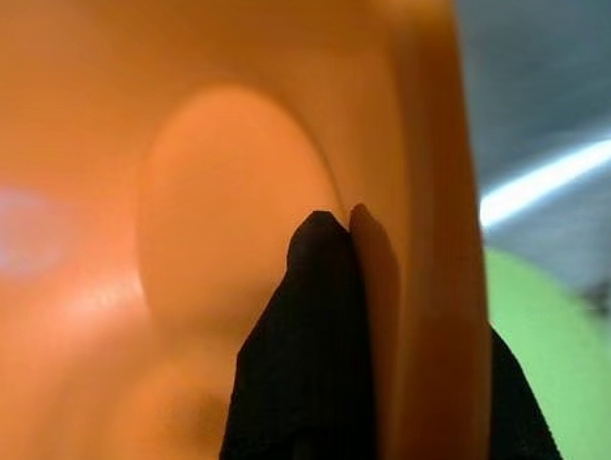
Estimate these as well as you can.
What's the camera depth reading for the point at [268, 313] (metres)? 0.072
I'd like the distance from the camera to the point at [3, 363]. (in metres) 0.173
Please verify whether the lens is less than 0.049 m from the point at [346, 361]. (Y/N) N.
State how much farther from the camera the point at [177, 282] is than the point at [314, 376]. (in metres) 0.095
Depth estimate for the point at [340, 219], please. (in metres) 0.098
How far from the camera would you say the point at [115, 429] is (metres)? 0.162
